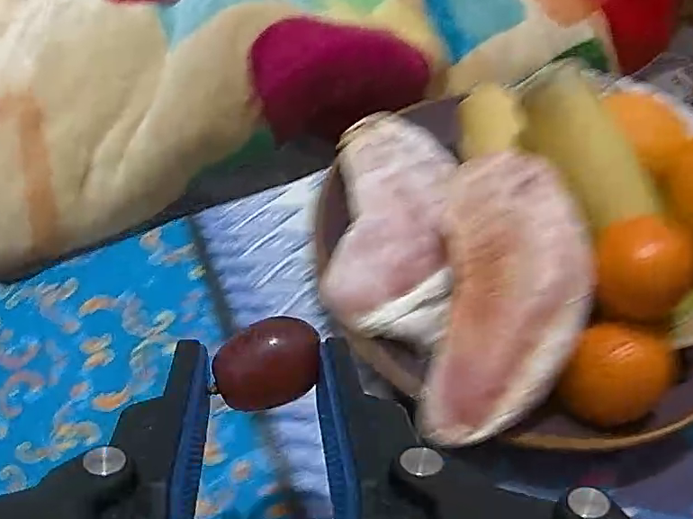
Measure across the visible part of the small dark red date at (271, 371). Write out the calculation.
True size ≈ 1.8 cm
Opposite edges: (249, 326), (287, 402)
Size in the image = √((287 − 249)² + (402 − 326)²) = 85 px
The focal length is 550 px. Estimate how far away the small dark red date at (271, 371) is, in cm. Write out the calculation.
Distance = focal length × true size ÷ size in the image = 550 × 1.8 ÷ 85 = 11.6 cm
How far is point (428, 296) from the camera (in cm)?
17.8
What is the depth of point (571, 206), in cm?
15.6
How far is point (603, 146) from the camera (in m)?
0.168
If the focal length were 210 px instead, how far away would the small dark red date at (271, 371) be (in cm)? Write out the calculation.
Distance = focal length × true size ÷ size in the image = 210 × 1.8 ÷ 85 = 4.4 cm
